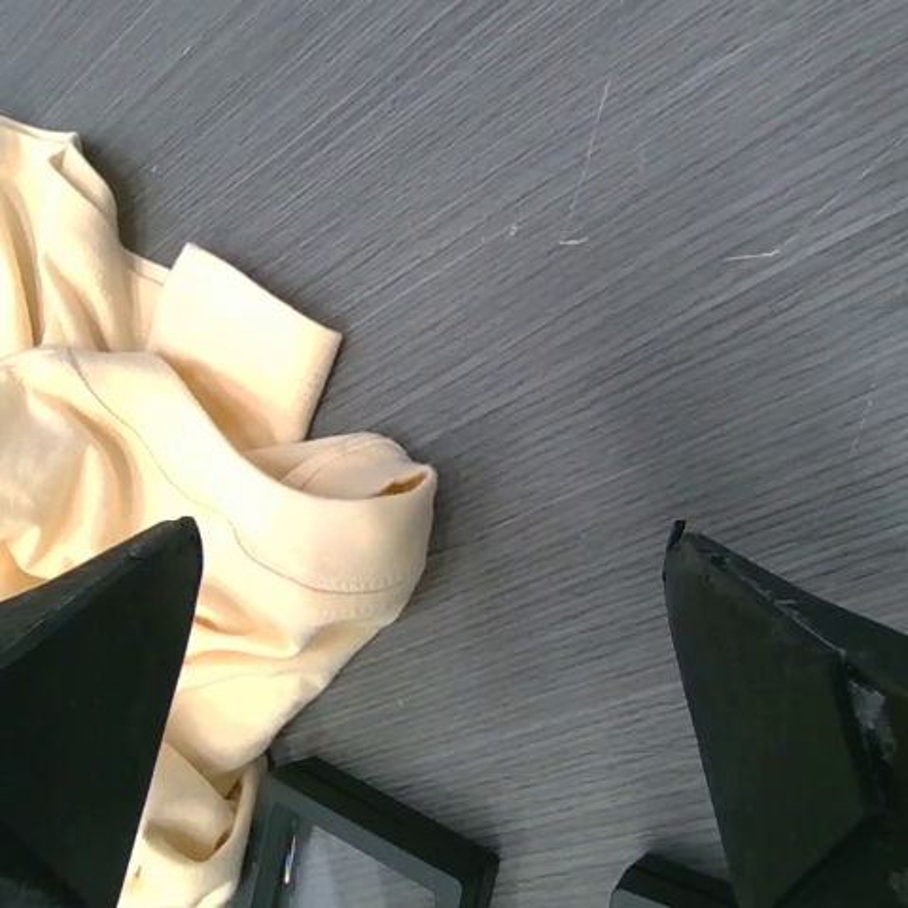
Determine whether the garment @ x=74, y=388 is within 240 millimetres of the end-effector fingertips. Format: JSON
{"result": true}

